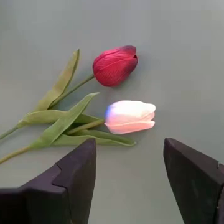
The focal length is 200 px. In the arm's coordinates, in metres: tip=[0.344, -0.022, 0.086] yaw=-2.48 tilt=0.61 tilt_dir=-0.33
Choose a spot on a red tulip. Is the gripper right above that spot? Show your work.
Red tulip: at (115, 65)
Spot straight below the gripper: (160, 143)
Error right in the picture ~ -0.035 m
Error up in the picture ~ 0.073 m
Picture right, in the arm's axes = (cos(yaw), sin(yaw)) = (cos(-2.48), sin(-2.48)) = (-0.789, -0.614)
Picture up, in the arm's axes = (-sin(yaw), cos(yaw)) = (0.614, -0.789)
Move = error right * picture right + error up * picture up = -0.035 * (-0.789, -0.614) + 0.073 * (0.614, -0.789) = (0.072, -0.036) m
Goal = tip + move = (0.344, -0.022) + (0.072, -0.036) = (0.416, -0.058) m
Distance to move = sqrt(0.072**2 + (-0.036)**2) = 0.080 m
Lined up (within 0.02 m)? 0.080 >= 0.02, so no
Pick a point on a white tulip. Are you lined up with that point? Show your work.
White tulip: at (129, 117)
Spot straight below the gripper: (160, 143)
Error right in the picture ~ -0.022 m
Error up in the picture ~ 0.024 m
Picture right, in the arm's axes = (cos(yaw), sin(yaw)) = (cos(-2.48), sin(-2.48)) = (-0.789, -0.614)
Picture up, in the arm's axes = (-sin(yaw), cos(yaw)) = (0.614, -0.789)
Move = error right * picture right + error up * picture up = -0.022 * (-0.789, -0.614) + 0.024 * (0.614, -0.789) = (0.032, -0.005) m
Goal = tip + move = (0.344, -0.022) + (0.032, -0.005) = (0.376, -0.027) m
Distance to move = sqrt(0.032**2 + (-0.005)**2) = 0.032 m
Lined up (within 0.02 m)? 0.032 >= 0.02, so no
